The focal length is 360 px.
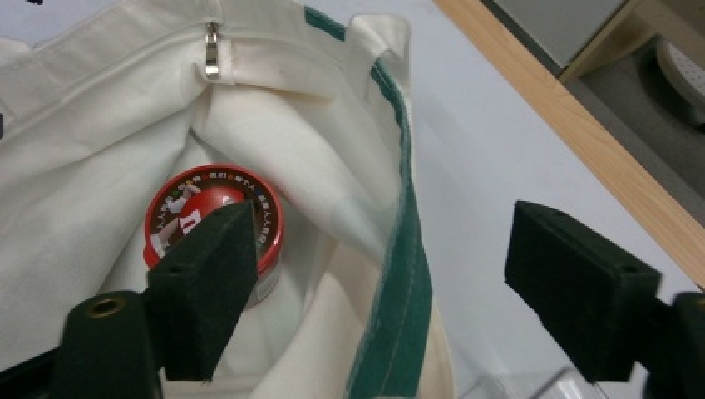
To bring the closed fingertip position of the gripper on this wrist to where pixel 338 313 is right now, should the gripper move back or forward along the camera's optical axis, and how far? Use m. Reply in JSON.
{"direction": "forward", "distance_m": 0.068}

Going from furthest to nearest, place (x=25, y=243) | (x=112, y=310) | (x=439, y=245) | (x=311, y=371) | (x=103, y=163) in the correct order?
1. (x=439, y=245)
2. (x=103, y=163)
3. (x=25, y=243)
4. (x=311, y=371)
5. (x=112, y=310)

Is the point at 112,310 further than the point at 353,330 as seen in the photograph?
No

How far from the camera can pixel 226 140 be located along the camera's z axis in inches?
8.97

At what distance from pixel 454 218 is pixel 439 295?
0.209 ft

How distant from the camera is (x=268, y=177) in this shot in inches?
8.36

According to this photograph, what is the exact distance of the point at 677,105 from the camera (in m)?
1.380

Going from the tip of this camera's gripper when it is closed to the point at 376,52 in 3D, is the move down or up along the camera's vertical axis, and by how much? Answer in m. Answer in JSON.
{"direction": "up", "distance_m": 0.076}

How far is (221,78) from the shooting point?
227 millimetres

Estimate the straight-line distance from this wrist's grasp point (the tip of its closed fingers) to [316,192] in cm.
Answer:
8.9

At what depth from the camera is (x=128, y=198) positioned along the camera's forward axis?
0.218m

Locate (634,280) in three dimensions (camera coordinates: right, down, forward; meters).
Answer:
(0.049, 0.014, 0.062)

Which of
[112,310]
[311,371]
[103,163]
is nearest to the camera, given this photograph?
[112,310]

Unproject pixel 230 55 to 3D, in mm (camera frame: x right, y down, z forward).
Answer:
(-77, -90, 227)

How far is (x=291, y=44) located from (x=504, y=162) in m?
0.211

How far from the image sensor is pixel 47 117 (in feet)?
0.661

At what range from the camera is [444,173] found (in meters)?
0.303

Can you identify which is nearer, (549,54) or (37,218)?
(37,218)

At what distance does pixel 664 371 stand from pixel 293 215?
218 millimetres

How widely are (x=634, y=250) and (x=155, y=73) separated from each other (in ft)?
1.278

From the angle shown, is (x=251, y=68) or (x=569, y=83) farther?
(x=569, y=83)

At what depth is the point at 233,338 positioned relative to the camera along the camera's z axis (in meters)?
0.214

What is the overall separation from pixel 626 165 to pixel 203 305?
447 millimetres

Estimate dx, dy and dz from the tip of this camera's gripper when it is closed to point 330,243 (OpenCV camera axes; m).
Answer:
(-0.023, 0.022, 0.118)

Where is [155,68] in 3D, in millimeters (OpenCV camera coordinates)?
(-120, -79, 219)

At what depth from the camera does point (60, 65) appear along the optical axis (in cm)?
19.0

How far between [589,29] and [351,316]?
1365mm
